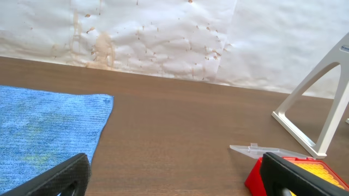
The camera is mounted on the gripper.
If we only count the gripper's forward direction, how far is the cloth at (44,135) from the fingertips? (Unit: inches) Around 6.2 in to go.
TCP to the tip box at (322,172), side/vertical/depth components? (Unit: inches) 8.9 in right, 5.9 in down and 5.3 in forward.
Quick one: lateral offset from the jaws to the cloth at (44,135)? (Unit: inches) Looks like 9.0 in left.
